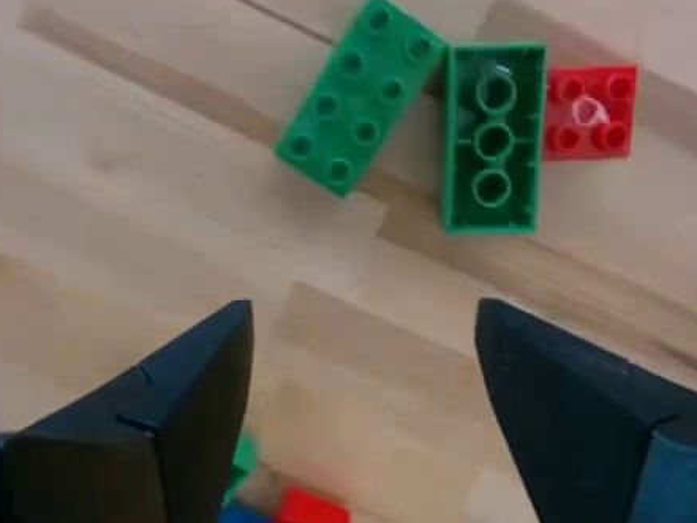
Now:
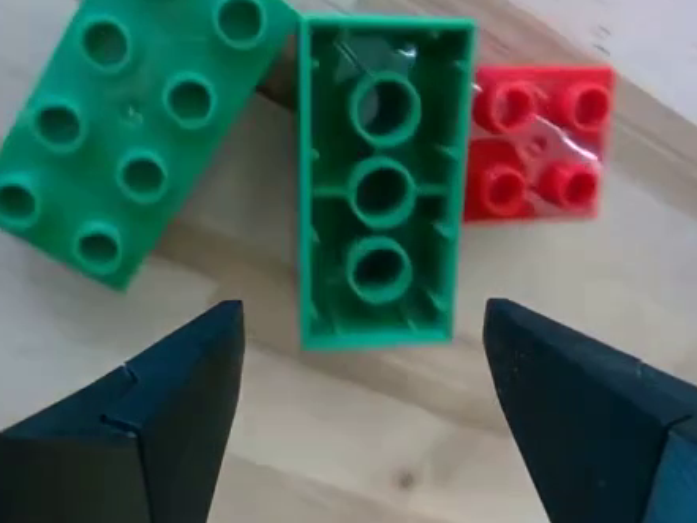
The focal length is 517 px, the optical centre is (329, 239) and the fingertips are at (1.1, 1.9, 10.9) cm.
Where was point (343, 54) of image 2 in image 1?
[472, 64]
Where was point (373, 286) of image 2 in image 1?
[488, 197]
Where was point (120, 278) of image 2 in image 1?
[345, 190]
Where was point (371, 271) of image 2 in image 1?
[487, 188]
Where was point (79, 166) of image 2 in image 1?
[333, 127]
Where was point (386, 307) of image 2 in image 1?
[496, 210]
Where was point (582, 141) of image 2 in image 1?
[615, 109]
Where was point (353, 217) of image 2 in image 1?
[477, 156]
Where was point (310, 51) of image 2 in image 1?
[455, 63]
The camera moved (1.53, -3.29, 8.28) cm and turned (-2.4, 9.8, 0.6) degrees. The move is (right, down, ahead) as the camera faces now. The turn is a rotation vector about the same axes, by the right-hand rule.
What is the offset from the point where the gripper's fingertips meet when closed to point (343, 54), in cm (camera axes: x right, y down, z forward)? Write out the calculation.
Same point in image 1: (472, 64)
Lens distortion: small
Without the rotation = (472, 64) rotated by (2.4, -9.8, -0.6) degrees = (380, 44)
Disparity in x = 380 - 343 = 37 px
Pixels from centre = 380 - 329 = 51 px
Depth = (focal length * move right - pixels from centre * move ahead) / disparity = (517 * 1.53 - 51 * 8.28) / 37 = (791.01 - 422.28) / 37 = 368.73 / 37 = 10.0 cm
Right of the camera = (x - centre x) * depth / focal length = (343 - 329) * 10.0 / 517 = 0.3 cm
Down from the camera = (y - centre y) * depth / focal length = (54 - 239) * 10.0 / 517 = -3.6 cm
From the fingertips = (right, down, depth) - fingertips = (0.3, -3.6, 10.0) - (1.1, 1.9, 10.9) = (-0.8, -5.5, -0.9) cm
If I closed now, would that point be between the fingertips? no
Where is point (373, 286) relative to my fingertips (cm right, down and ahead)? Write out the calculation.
Same point in image 1: (488, 197)
Lens distortion: small
Without the rotation = (488, 197) rotated by (2.4, -9.8, -0.6) degrees = (395, 176)
Disparity in y = 176 - 286 = -110 px
Pixels from centre = 176 - 239 = -63 px
Depth = (focal length * move down - pixels from centre * move ahead) / disparity = (517 * (-3.29) - (-63) * 8.28) / (-110) = (-1700.93 - (-521.64)) / (-110) = -1179.29 / (-110) = 10.7 cm
Right of the camera = (x - centre x) * depth / focal length = (373 - 329) * 10.7 / 517 = 0.9 cm
Down from the camera = (y - centre y) * depth / focal length = (286 - 239) * 10.7 / 517 = 1.0 cm
From the fingertips = (right, down, depth) - fingertips = (0.9, 1.0, 10.7) - (1.1, 1.9, 10.9) = (-0.2, -0.9, -0.2) cm
If I closed now, would that point be between the fingertips? yes
